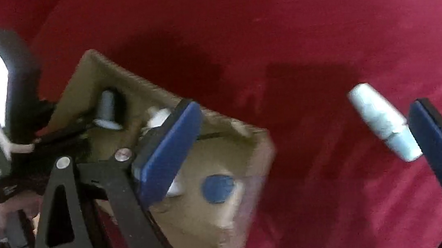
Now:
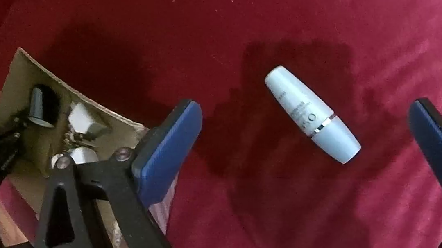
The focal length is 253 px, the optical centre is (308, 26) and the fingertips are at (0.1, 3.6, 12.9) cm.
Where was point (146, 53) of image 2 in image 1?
[228, 63]
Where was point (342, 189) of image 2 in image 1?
[405, 185]
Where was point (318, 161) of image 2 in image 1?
[387, 161]
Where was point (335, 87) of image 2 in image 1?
[399, 101]
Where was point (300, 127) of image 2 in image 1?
[376, 133]
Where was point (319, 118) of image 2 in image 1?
[393, 125]
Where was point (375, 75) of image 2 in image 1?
[430, 92]
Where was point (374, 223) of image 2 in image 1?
[427, 213]
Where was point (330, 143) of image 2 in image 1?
[400, 147]
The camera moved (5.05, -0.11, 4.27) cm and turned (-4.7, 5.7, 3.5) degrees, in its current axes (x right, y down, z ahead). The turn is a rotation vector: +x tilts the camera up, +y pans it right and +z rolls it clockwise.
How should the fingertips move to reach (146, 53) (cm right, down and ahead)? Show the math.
Match in image 1: (228, 63)
Lens distortion: too large to triangulate
Depth ≈ 20.8 cm
Right of the camera ≈ -15.6 cm
Down from the camera ≈ 2.6 cm
Offset = (right, down, depth) - fingertips = (-15.6, 2.6, 20.8) - (0.1, 3.6, 12.9) = (-15.7, -1.0, 7.9) cm
Between the fingers? no
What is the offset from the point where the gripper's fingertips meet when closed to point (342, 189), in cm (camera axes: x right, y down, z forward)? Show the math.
Match in image 1: (405, 185)
Lens distortion: too large to triangulate
Depth ≈ 16.1 cm
Right of the camera ≈ 2.6 cm
Down from the camera ≈ 12.3 cm
Offset = (right, down, depth) - fingertips = (2.6, 12.3, 16.1) - (0.1, 3.6, 12.9) = (2.5, 8.7, 3.2) cm
Between the fingers? no
